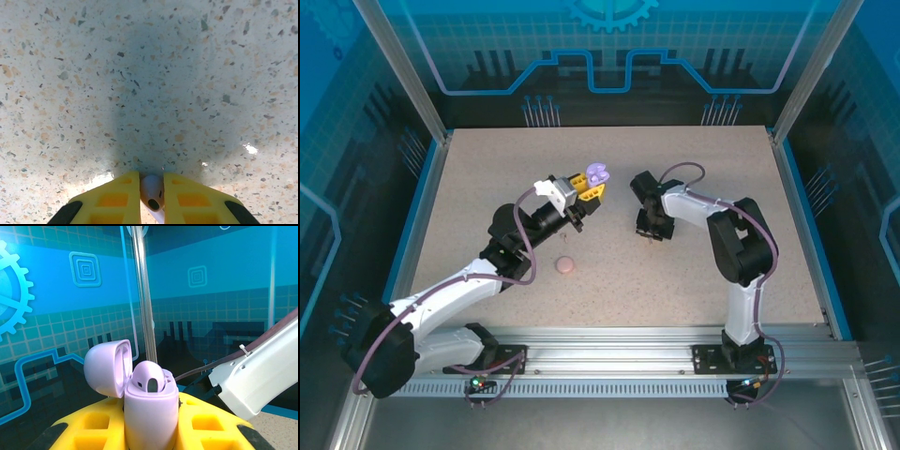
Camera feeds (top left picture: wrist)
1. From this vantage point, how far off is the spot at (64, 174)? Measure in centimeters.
about 9.7 cm
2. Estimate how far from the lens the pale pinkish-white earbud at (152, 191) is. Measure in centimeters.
about 8.6 cm
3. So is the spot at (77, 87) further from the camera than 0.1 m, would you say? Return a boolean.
false
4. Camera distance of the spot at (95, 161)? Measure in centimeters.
about 9.3 cm
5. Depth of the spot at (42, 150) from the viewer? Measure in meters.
about 0.093 m
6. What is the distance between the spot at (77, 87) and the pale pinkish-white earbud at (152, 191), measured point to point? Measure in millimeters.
about 59 mm
